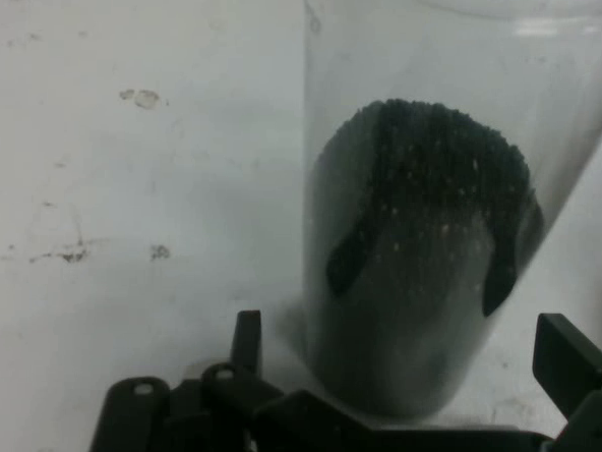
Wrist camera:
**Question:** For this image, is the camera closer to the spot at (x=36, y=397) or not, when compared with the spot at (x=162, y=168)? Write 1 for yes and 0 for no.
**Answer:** 1

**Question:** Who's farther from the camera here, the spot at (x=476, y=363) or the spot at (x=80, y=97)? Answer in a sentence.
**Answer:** Out of the spot at (x=476, y=363) and the spot at (x=80, y=97), the one further from the camera is the spot at (x=80, y=97).

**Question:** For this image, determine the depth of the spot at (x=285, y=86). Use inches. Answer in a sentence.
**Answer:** The estimated depth of the spot at (x=285, y=86) from the camera is 12.6 inches.

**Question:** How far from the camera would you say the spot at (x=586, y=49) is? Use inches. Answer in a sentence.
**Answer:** From the lens, the spot at (x=586, y=49) is about 12.7 inches away.

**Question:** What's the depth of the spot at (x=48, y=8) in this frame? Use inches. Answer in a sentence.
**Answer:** From where the picture was taken, the spot at (x=48, y=8) is about 14.1 inches away.

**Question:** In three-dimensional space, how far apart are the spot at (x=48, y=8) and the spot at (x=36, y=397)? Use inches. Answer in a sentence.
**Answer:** A string stretched from the spot at (x=48, y=8) to the spot at (x=36, y=397) would measure 9.3 inches.

